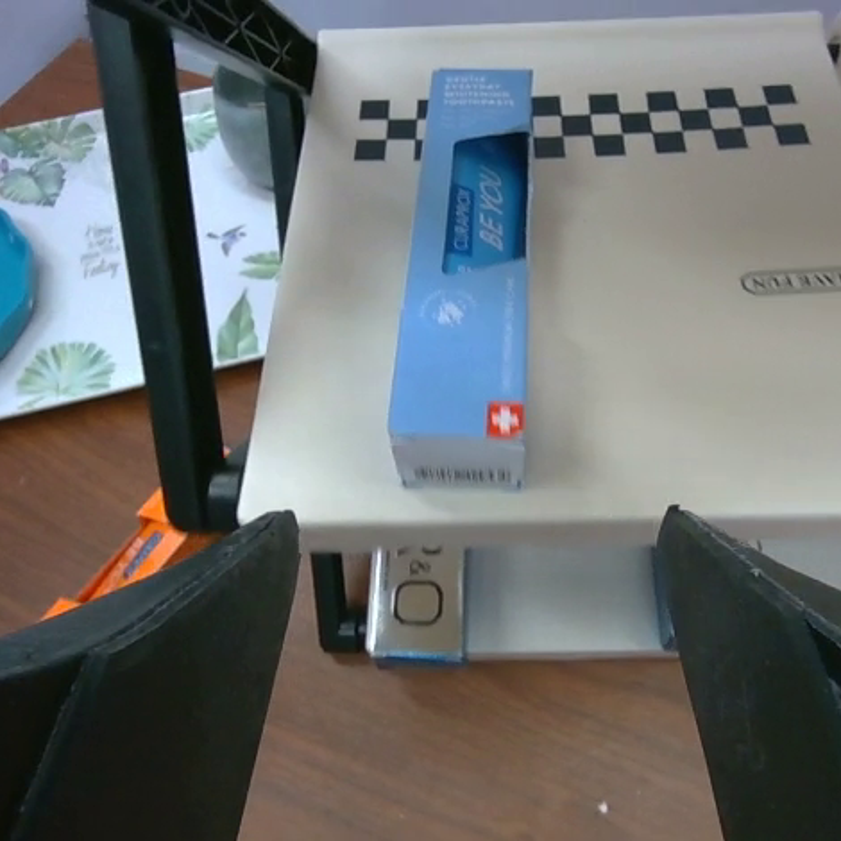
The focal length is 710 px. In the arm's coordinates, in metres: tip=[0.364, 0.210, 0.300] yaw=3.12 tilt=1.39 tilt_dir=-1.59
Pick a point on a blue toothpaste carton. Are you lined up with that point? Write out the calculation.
Blue toothpaste carton: pixel (462, 331)
Spot straight below the gripper: (502, 719)
Error right in the image ≈ -0.004 m
Error up in the image ≈ 0.067 m
Image right, in the arm's axes = (cos(yaw), sin(yaw)) = (cos(3.12), sin(3.12)) = (-1.000, 0.022)
Image up, in the arm's axes = (-sin(yaw), cos(yaw)) = (-0.022, -1.000)
Move = error right × image right + error up × image up = -0.004 × (-1.000, 0.022) + 0.067 × (-0.022, -1.000) = (0.003, -0.067) m
New position = tip + move = (0.364, 0.210) + (0.003, -0.067) = (0.367, 0.143) m
Distance to move = √(0.003² + (-0.067)²) = 0.067 m
Lined up (within 0.02 m)? 0.067 ≥ 0.02, so no
